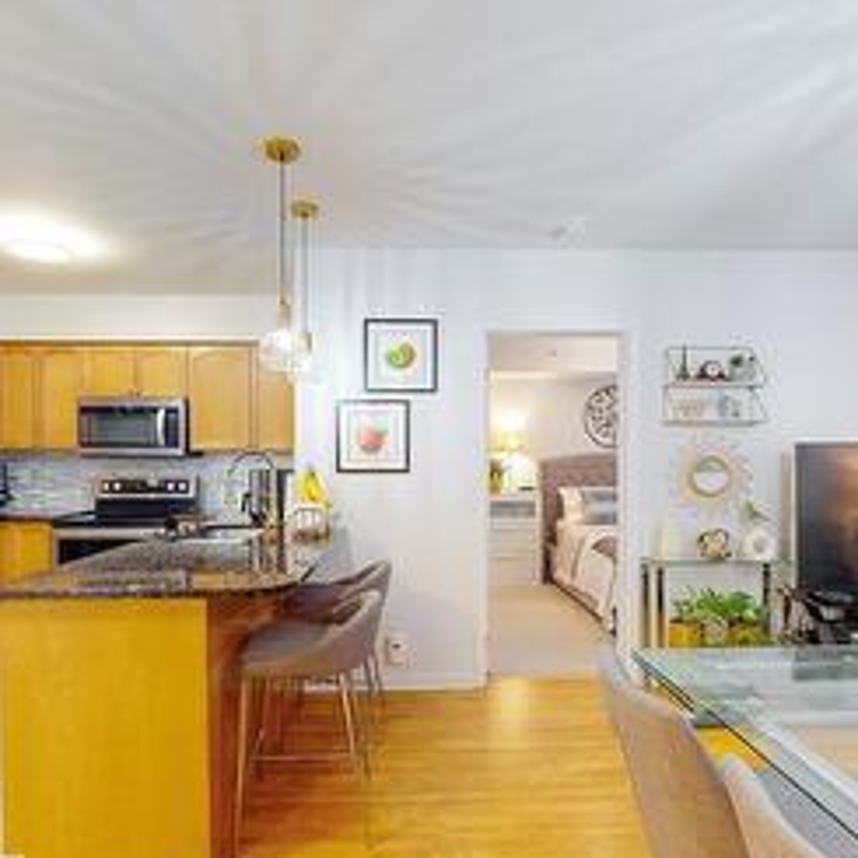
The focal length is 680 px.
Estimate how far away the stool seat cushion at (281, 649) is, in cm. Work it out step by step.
Endpoints: (247, 675), (305, 623)
Real span ≈ 26.4 cm
Span in the image = √((305 − 247)² + (675 − 623)²) = 78 px
Distance from the camera = focal length × real span / span in the image = 680 × 26.4 / 78 = 230.2 cm
